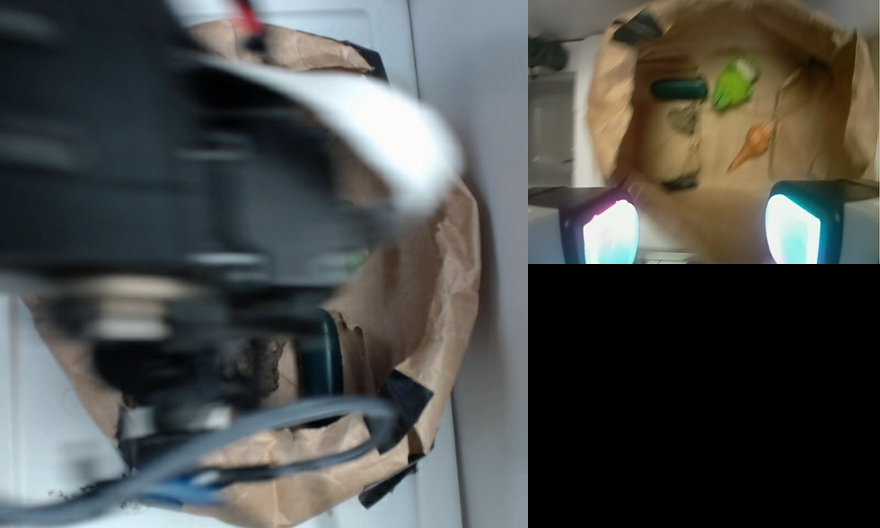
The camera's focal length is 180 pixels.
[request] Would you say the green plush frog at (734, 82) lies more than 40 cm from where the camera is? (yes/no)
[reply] no
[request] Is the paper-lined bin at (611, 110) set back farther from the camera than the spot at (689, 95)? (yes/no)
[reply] no
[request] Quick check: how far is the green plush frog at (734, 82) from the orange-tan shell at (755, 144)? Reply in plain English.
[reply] The green plush frog at (734, 82) and the orange-tan shell at (755, 144) are 8.0 cm apart.
